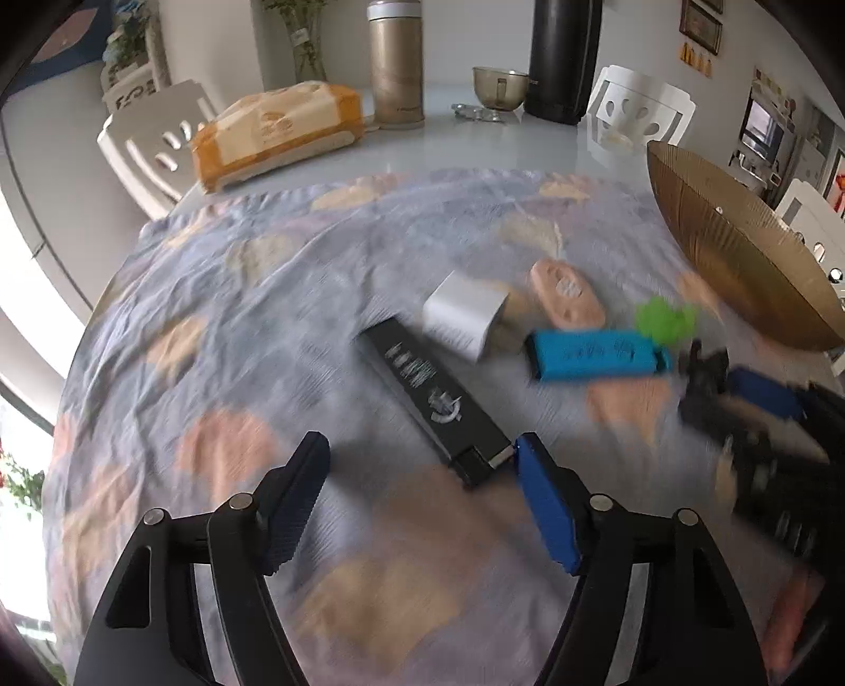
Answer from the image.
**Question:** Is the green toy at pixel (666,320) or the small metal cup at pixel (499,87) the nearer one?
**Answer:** the green toy

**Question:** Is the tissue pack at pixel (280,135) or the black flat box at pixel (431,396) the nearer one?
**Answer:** the black flat box

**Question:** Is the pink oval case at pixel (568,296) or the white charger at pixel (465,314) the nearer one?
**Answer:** the white charger

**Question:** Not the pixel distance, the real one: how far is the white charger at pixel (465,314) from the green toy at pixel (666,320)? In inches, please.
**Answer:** about 3.9 inches

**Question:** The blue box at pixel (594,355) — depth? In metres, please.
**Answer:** about 0.135 metres

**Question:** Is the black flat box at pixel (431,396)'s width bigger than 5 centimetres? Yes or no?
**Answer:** no

